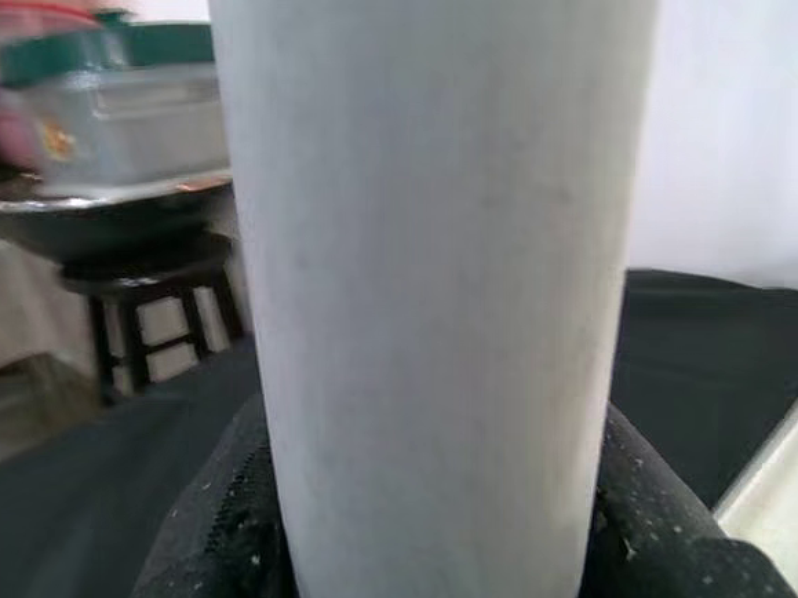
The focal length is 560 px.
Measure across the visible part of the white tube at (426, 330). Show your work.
Actual size ≈ 3.8 cm
Opposite edges: (254, 330), (616, 330)
Size in pixels = 616 - 254 = 362 px
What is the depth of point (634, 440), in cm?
7.2
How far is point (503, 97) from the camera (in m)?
0.045
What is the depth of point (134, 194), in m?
0.826
